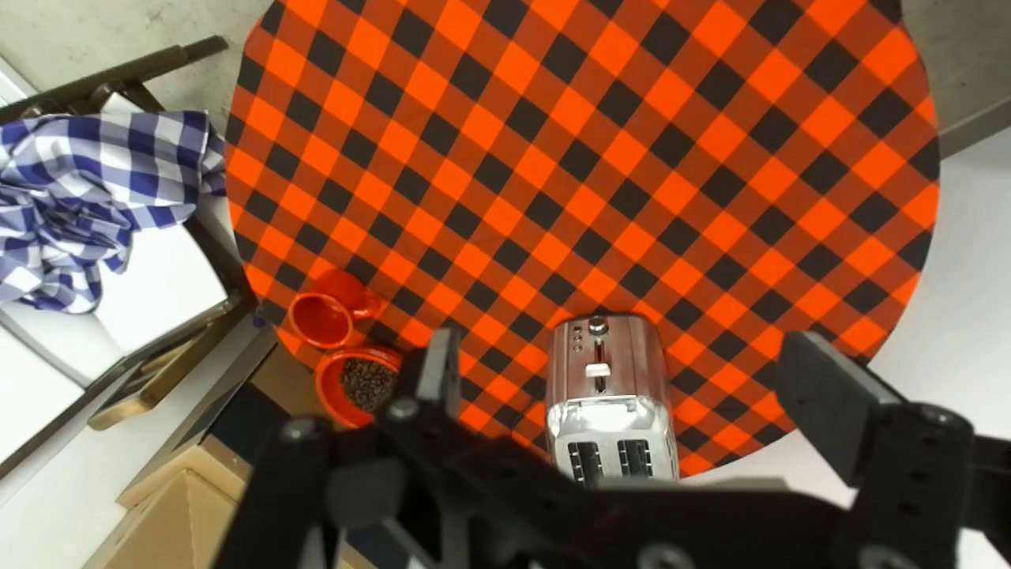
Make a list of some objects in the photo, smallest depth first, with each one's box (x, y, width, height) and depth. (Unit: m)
silver toaster: [546, 315, 132, 173]; 0.672 m
orange mug: [288, 270, 95, 79]; 0.846 m
orange bowl: [315, 346, 87, 82]; 0.903 m
blue checkered cloth: [0, 111, 224, 202]; 0.989 m
cardboard box: [85, 469, 150, 100]; 1.096 m
cardboard box: [117, 330, 209, 178]; 1.137 m
wooden chair: [0, 36, 255, 441]; 1.185 m

